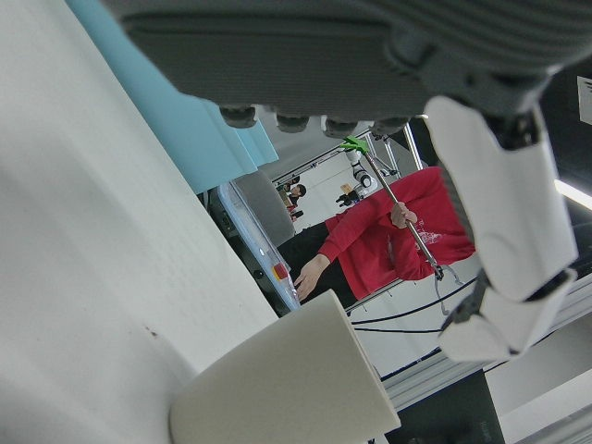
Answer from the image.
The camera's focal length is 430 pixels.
Prompt: Tell me the distance between the camera and the cup at (287, 384).
Response: 202 millimetres

Prompt: What's the depth to the palm at (325, 47)?
Response: 75 millimetres

Prompt: Please tell me whether the point at (28, 159) or the point at (180, 210) is farther from the camera.
Response: The point at (180, 210)

